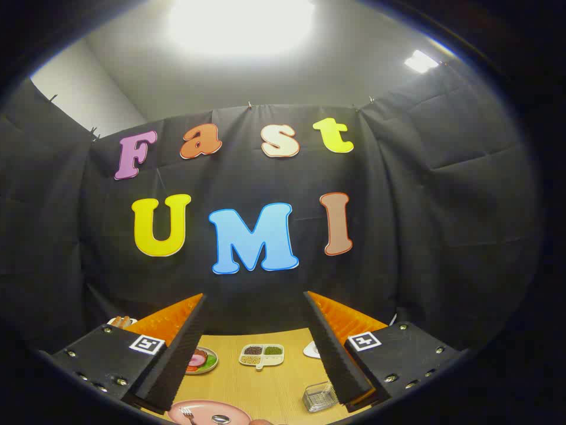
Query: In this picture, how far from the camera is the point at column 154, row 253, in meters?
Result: 0.455 m
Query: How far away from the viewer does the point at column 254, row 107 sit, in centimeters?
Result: 57.1 cm
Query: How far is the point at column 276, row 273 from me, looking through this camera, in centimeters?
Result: 49.8 cm
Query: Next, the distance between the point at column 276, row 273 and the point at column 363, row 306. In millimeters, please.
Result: 325 mm
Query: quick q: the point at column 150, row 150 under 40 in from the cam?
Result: yes
